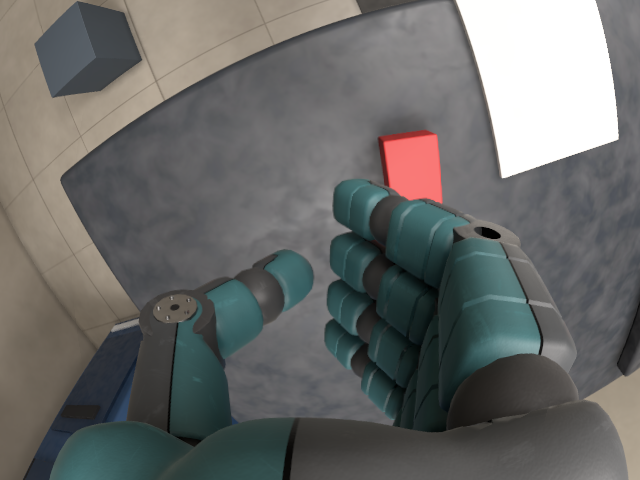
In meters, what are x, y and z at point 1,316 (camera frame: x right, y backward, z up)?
(-1.853, -1.136, -0.445)

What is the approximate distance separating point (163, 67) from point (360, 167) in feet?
3.816

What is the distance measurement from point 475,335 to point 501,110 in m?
0.331

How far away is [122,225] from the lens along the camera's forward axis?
0.364 m

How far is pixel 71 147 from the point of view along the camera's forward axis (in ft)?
3.854

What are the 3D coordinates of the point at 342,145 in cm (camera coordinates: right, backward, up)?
(2.4, -32.1, 9.9)

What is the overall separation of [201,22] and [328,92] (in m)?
1.075

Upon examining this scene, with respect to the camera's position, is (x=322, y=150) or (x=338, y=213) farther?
(x=322, y=150)

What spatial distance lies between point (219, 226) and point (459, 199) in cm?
28.6

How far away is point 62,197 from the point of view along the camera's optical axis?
129.1 centimetres

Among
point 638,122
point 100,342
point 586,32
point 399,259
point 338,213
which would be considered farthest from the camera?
point 100,342

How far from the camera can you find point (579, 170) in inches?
12.61

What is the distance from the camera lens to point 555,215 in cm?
35.1

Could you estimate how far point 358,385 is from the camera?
495mm

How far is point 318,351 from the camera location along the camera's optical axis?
0.456 metres

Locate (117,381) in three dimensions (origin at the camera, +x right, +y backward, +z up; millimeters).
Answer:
(-886, -1094, -619)

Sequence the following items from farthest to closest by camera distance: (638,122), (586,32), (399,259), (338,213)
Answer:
1. (638,122)
2. (586,32)
3. (338,213)
4. (399,259)

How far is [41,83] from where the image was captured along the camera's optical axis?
39.75 inches

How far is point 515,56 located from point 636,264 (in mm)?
481

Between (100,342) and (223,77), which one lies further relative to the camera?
(100,342)

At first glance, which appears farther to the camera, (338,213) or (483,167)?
(483,167)

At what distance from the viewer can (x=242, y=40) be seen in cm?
101.2

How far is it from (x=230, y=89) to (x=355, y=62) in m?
0.130
